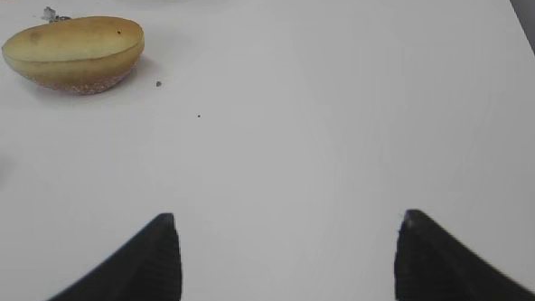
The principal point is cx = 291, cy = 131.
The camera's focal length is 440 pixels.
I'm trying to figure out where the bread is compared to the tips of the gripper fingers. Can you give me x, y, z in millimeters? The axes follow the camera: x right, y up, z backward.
(-178, 91, -266)
